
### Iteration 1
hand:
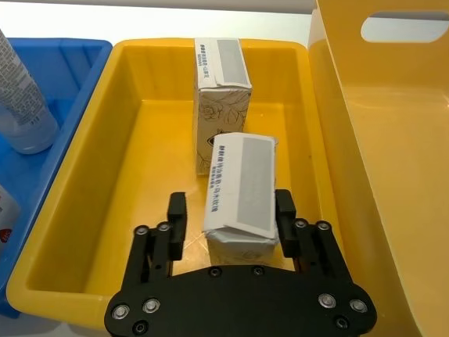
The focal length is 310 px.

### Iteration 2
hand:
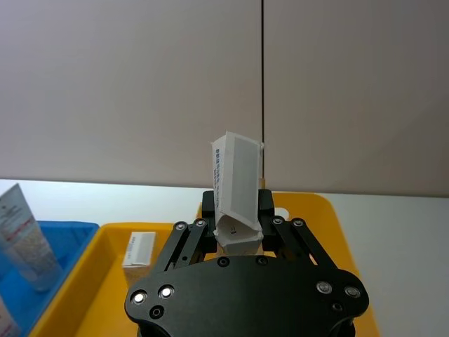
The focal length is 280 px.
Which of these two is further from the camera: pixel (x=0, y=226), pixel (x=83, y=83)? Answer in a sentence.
Of the two, pixel (x=0, y=226) and pixel (x=83, y=83), the farther is pixel (x=83, y=83).
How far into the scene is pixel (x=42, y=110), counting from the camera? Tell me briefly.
Pixel (x=42, y=110) lies at roughly 61.0 centimetres from the camera.
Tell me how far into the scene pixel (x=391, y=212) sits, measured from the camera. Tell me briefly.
Pixel (x=391, y=212) lies at roughly 56.7 centimetres from the camera.
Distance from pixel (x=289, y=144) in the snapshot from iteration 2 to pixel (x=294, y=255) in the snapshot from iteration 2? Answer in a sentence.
The vector from pixel (x=294, y=255) in the snapshot from iteration 2 to pixel (x=289, y=144) in the snapshot from iteration 2 has a length of 45.4 centimetres.
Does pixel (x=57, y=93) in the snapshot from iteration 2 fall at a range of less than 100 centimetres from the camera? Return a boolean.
True
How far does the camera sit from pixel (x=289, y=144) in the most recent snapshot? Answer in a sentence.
The distance between the lens and pixel (x=289, y=144) in the most recent snapshot is 56.9 centimetres.
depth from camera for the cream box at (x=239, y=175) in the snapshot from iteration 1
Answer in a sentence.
The camera is separated from the cream box at (x=239, y=175) in the snapshot from iteration 1 by 14.5 centimetres.
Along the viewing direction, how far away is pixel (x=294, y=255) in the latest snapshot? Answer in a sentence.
The depth of pixel (x=294, y=255) in the latest snapshot is 13.6 centimetres.
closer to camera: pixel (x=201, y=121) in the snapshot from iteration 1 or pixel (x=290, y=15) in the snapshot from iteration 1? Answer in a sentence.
In the comparison between pixel (x=201, y=121) in the snapshot from iteration 1 and pixel (x=290, y=15) in the snapshot from iteration 1, the closer to the camera is pixel (x=201, y=121) in the snapshot from iteration 1.
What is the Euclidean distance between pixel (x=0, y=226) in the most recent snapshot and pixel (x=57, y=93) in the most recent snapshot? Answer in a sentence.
distance from pixel (x=0, y=226) in the most recent snapshot to pixel (x=57, y=93) in the most recent snapshot is roughly 33.2 centimetres
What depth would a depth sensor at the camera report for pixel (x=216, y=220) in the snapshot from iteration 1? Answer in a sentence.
The distance from the camera to pixel (x=216, y=220) in the snapshot from iteration 1 is 13.8 centimetres.
